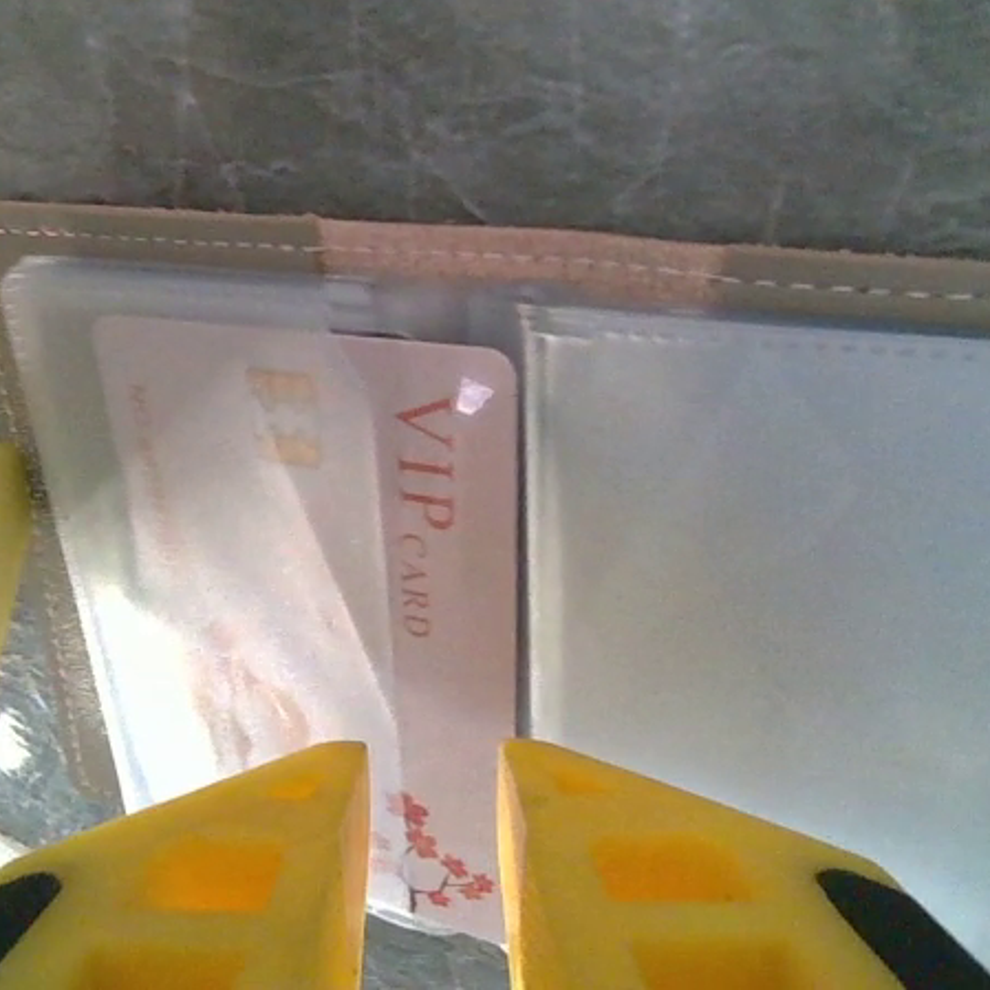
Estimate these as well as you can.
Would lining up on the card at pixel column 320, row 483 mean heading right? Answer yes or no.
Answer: no
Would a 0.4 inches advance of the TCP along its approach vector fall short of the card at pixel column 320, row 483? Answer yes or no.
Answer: yes
